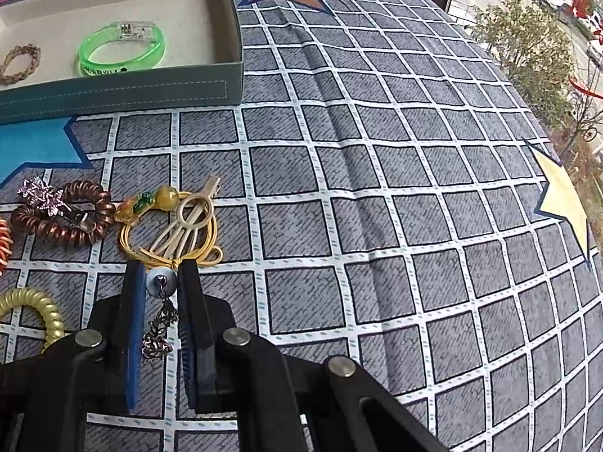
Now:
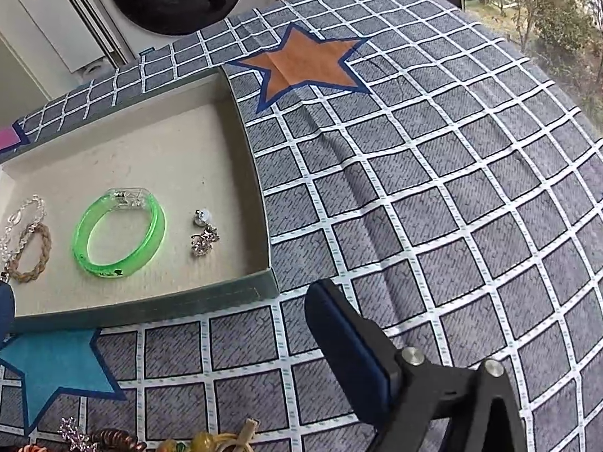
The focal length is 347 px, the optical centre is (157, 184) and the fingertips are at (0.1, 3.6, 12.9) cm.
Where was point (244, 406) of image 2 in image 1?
[206, 175]
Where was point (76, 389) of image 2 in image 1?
[42, 163]
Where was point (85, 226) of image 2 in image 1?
[90, 44]
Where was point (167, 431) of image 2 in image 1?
[130, 193]
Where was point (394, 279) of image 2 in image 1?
[335, 112]
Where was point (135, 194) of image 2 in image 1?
[141, 26]
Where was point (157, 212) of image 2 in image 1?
[160, 39]
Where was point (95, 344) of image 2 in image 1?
[70, 127]
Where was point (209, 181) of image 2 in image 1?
[195, 38]
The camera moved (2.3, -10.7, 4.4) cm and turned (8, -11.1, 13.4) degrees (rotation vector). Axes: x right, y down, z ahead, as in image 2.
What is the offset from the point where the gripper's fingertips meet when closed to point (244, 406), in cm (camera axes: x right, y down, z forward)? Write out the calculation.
Match in image 1: (206, 175)
Lens distortion: too large to triangulate
Depth ~ 15.2 cm
Right of the camera ~ 4.6 cm
Down from the camera ~ 11.8 cm
From the fingertips = (right, down, depth) - fingertips = (4.6, 11.8, 15.2) - (0.1, 3.6, 12.9) = (4.5, 8.2, 2.3) cm
Would closing now pinch that exact spot? no
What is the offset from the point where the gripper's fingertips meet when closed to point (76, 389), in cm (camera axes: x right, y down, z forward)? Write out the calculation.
Match in image 1: (42, 163)
Lens distortion: too large to triangulate
Depth ~ 20.0 cm
Right of the camera ~ -5.5 cm
Down from the camera ~ 13.8 cm
From the fingertips = (right, down, depth) - fingertips = (-5.5, 13.8, 20.0) - (0.1, 3.6, 12.9) = (-5.6, 10.2, 7.1) cm
Would closing now pinch that exact spot? no
